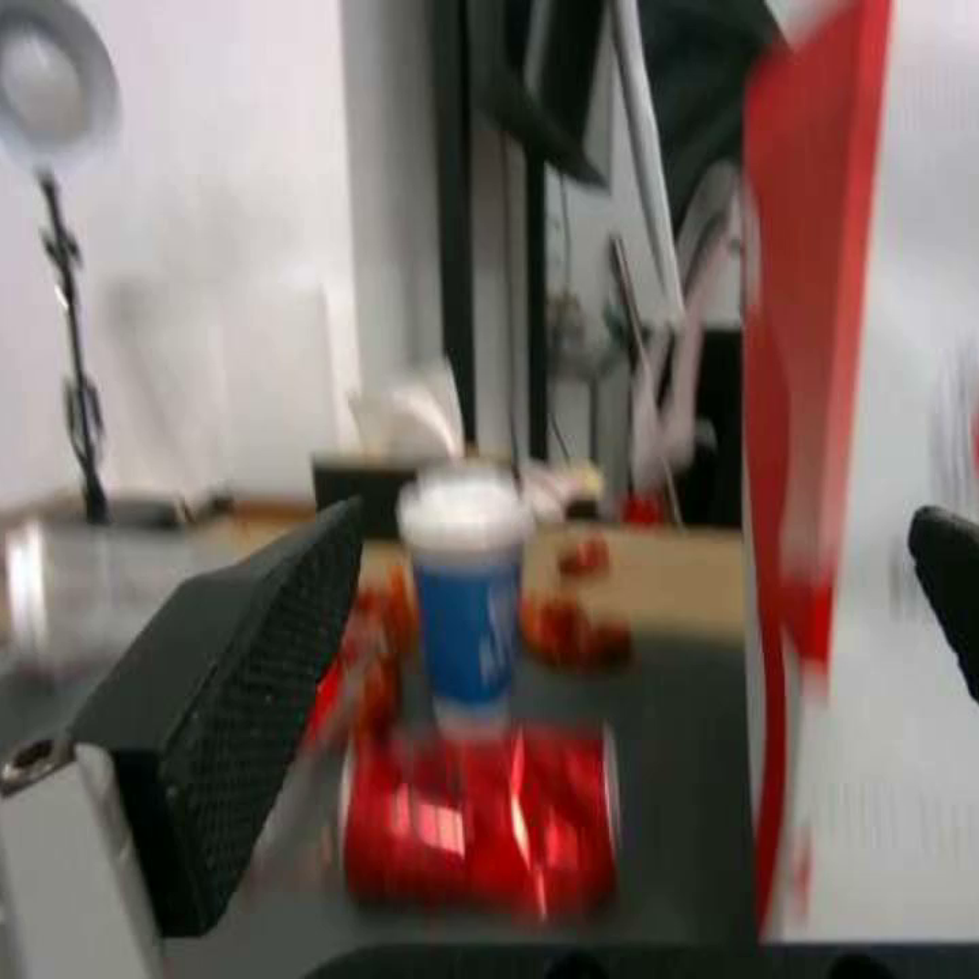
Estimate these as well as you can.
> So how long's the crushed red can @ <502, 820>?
around 13.7 centimeters
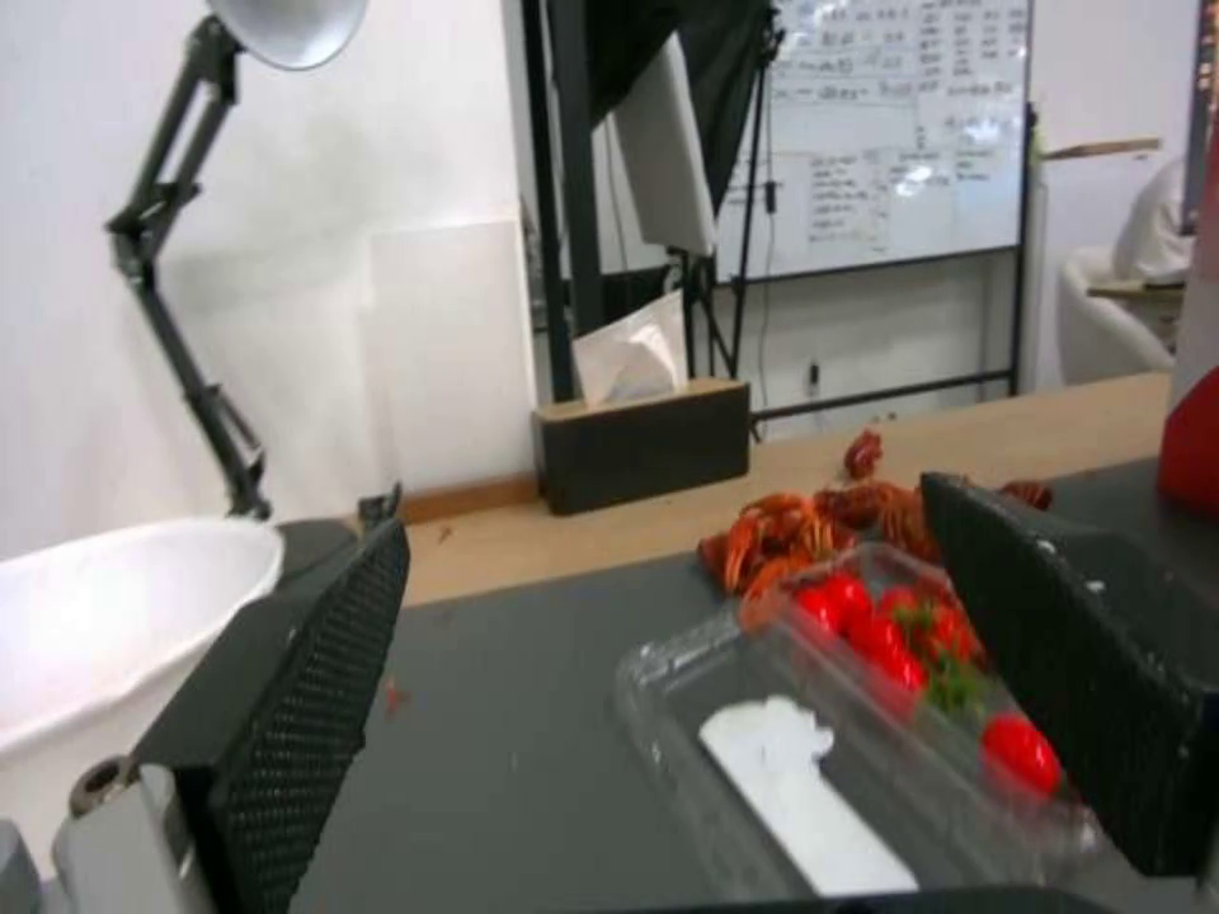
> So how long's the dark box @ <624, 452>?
around 22.4 centimeters
